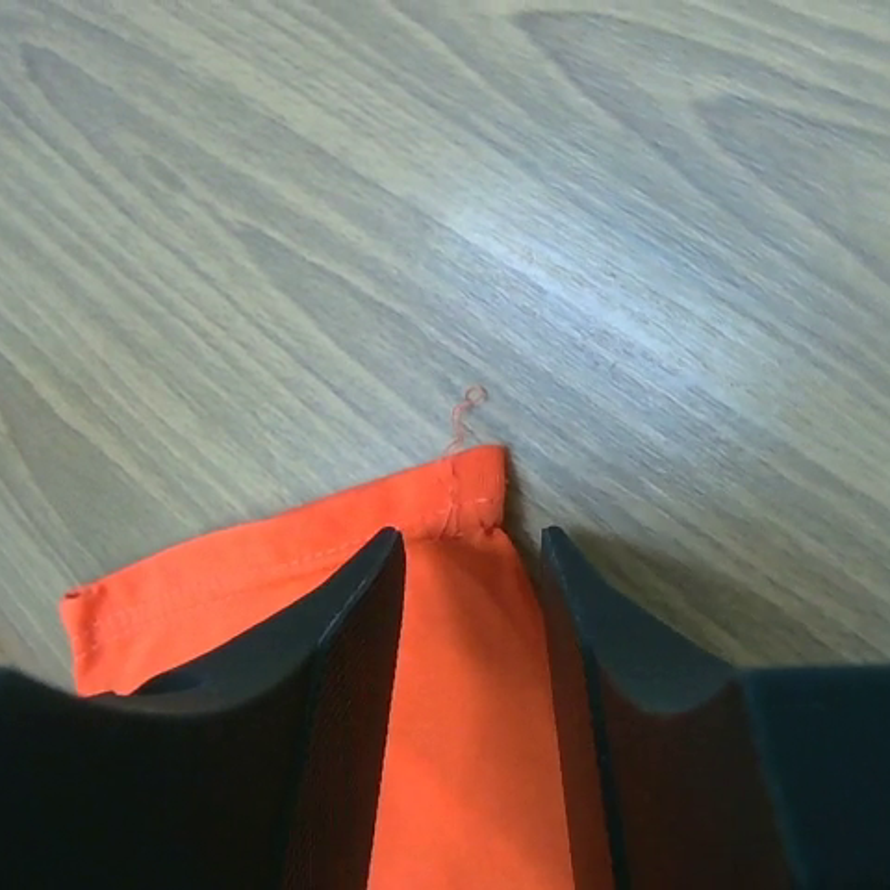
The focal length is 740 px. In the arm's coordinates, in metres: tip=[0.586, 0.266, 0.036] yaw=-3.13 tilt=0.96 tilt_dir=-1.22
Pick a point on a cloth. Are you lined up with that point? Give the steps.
Cloth: at (470, 798)
Where the gripper would land, going straight down: (490, 540)
Gap right in the image ≈ -0.004 m
Gap up in the image ≈ -0.054 m
Image right, in the arm's axes = (cos(yaw), sin(yaw)) = (cos(-3.13), sin(-3.13)) = (-1.000, -0.012)
Image up, in the arm's axes = (-sin(yaw), cos(yaw)) = (0.012, -1.000)
Move = gap right × image right + gap up × image up = -0.004 × (-1.000, -0.012) + (-0.054) × (0.012, -1.000) = (0.003, 0.054) m
Target = tip + move = (0.586, 0.266) + (0.003, 0.054) = (0.589, 0.320) m
Length of the move = √(0.003² + 0.054²) = 0.054 m
Lined up (within 0.02 m)? 0.054 ≥ 0.02, so no
